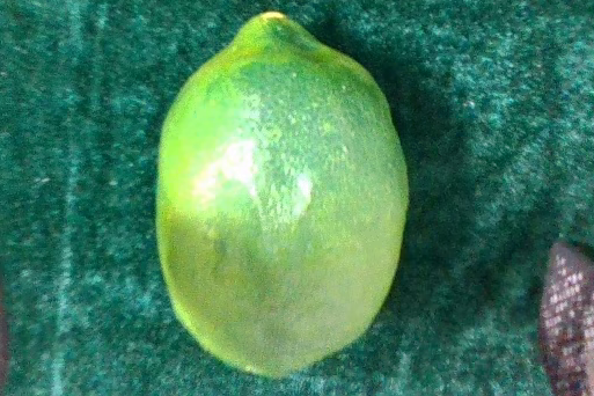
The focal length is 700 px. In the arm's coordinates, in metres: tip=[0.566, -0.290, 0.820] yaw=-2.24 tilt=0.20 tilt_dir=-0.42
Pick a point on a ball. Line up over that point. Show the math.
Ball: at (281, 198)
Spot straight below the gripper: (278, 241)
Offset right in the picture ≈ 0.000 m
Offset up in the picture ≈ 0.009 m
Picture right, in the arm's axes = (cos(yaw), sin(yaw)) = (cos(-2.24), sin(-2.24)) = (-0.620, -0.784)
Picture up, in the arm's axes = (-sin(yaw), cos(yaw)) = (0.784, -0.620)
Move = offset right · picture right + offset up · picture up = 0.000 · (-0.620, -0.784) + 0.009 · (0.784, -0.620) = (0.007, -0.006) m
New position = tip + move = (0.566, -0.290) + (0.007, -0.006) = (0.573, -0.296) m
Distance to move = √(0.007² + (-0.006)²) = 0.009 m
Lined up to begin with (within 0.02 m)? 0.009 < 0.02, so yes
